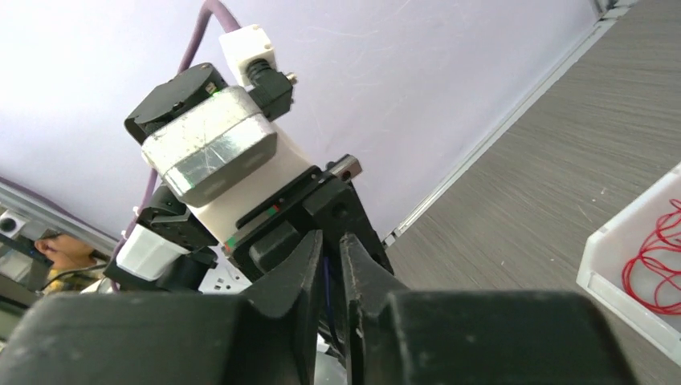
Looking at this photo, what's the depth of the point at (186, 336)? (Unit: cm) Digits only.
3.2
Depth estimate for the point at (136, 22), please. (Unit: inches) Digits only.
20.7
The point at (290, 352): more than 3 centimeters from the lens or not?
yes
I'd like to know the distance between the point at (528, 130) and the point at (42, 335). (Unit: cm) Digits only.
73.1
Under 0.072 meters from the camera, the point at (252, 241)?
no
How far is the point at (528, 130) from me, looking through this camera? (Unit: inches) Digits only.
25.2
